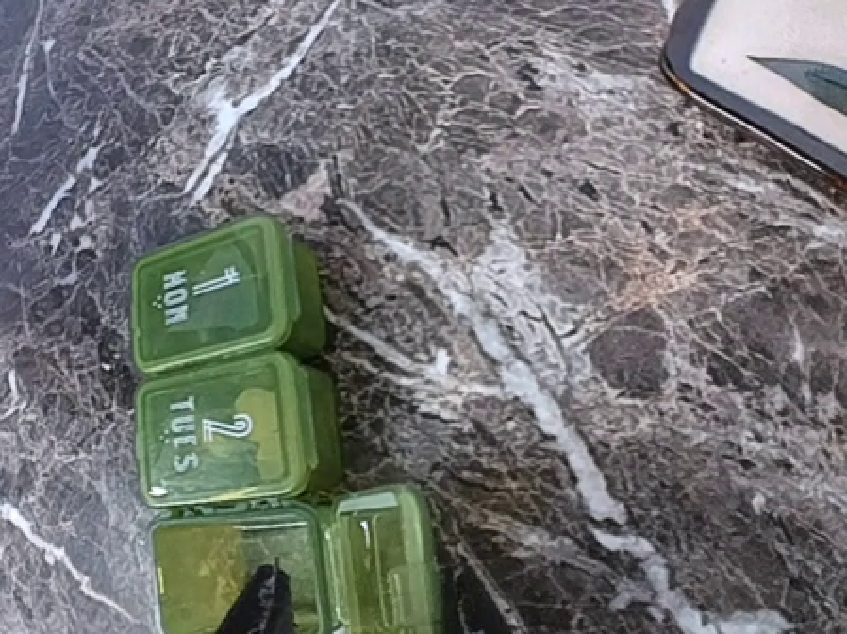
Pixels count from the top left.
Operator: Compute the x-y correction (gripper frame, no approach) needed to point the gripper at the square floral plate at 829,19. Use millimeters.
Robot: The gripper should go 97 mm right and 89 mm up.
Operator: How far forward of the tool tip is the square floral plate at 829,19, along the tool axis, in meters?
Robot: It's 0.05 m.
